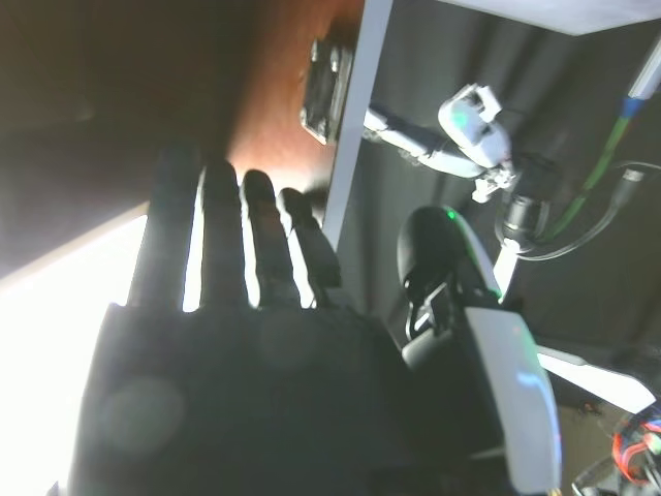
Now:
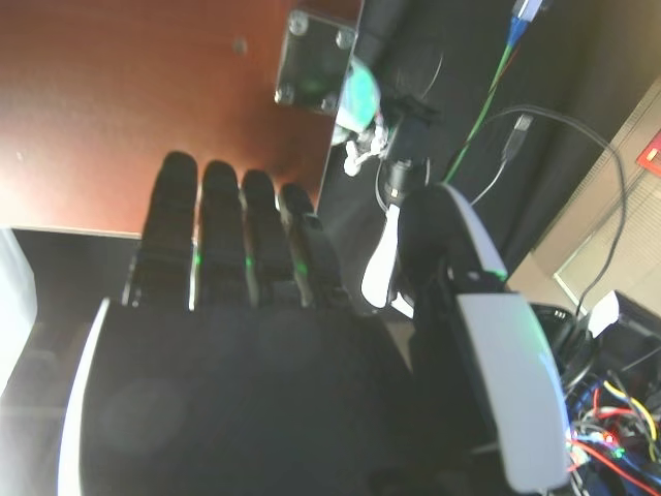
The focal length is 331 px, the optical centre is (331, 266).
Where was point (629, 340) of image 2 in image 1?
out of view
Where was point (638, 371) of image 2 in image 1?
out of view
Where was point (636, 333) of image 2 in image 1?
out of view
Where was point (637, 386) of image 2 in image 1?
out of view
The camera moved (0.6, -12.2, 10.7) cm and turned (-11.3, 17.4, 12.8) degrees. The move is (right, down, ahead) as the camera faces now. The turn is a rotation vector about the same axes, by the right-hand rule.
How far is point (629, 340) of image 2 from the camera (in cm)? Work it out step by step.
Same point in image 1: out of view, so can't triangulate
Depth by eye ≈ 36.2 cm
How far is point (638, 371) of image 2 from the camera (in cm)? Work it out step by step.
Same point in image 1: out of view, so can't triangulate
Depth by eye ≈ 30.4 cm
